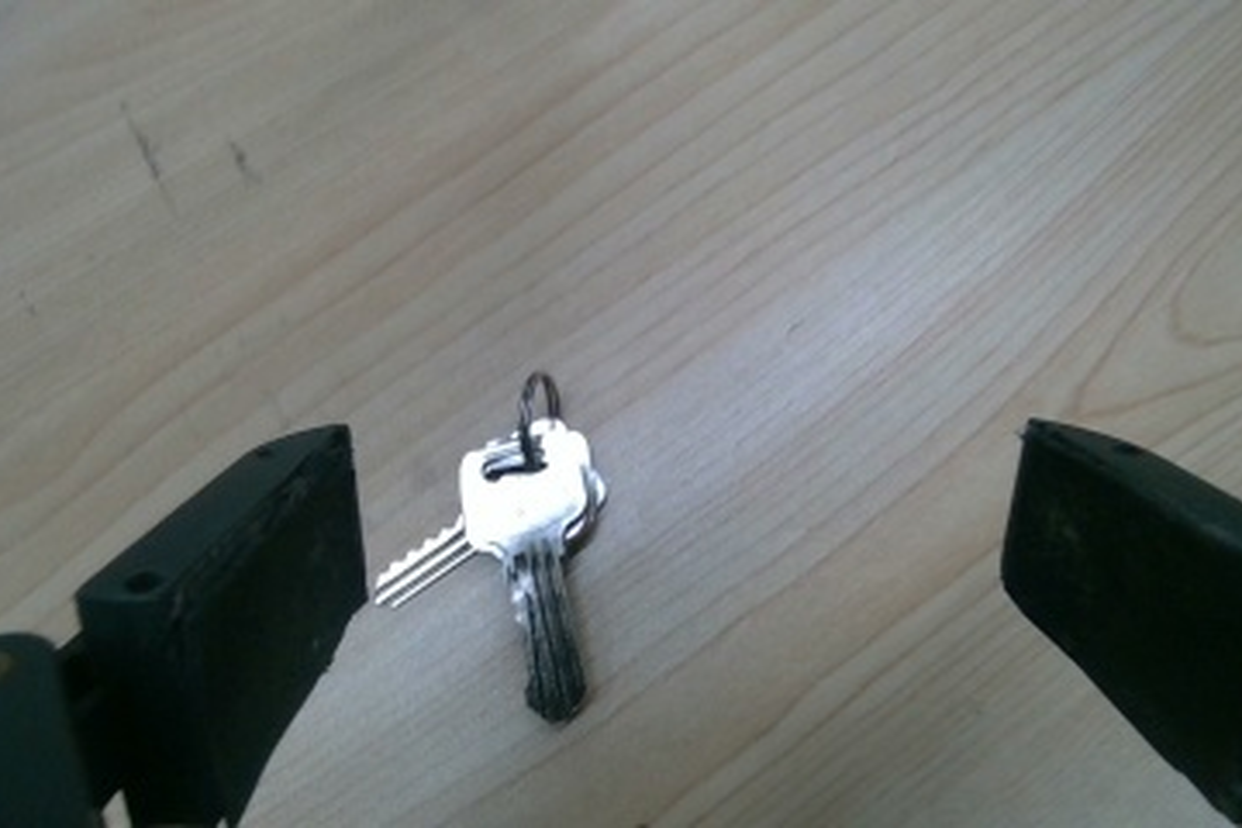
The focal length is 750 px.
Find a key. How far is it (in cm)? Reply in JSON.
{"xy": [526, 508], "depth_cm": 15.3}
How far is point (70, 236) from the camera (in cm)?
19.0
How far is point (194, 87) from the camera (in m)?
0.201
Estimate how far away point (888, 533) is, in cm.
14.7
